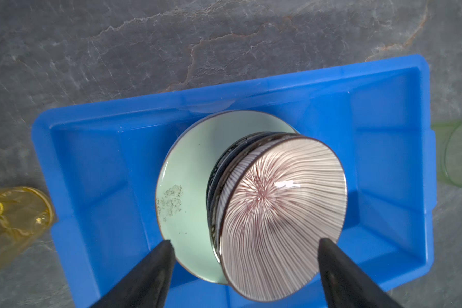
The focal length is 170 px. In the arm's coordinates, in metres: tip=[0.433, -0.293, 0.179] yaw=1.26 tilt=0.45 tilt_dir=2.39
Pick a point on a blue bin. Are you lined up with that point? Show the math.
Blue bin: at (358, 106)
Spot straight below the gripper: (231, 222)
Error right in the picture ~ 0.210 m
Error up in the picture ~ 0.104 m
Picture right, in the arm's axes = (cos(yaw), sin(yaw)) = (cos(1.26), sin(1.26)) = (0.306, 0.952)
Picture up, in the arm's axes = (-sin(yaw), cos(yaw)) = (-0.952, 0.306)
Move = error right * picture right + error up * picture up = 0.210 * (0.306, 0.952) + 0.104 * (-0.952, 0.306) = (-0.035, 0.232) m
Target = tip + move = (0.433, -0.293) + (-0.035, 0.232) = (0.398, -0.061) m
Distance to move = sqrt((-0.035)**2 + 0.232**2) = 0.235 m
Lined up (within 0.02 m)? 0.235 >= 0.02, so no
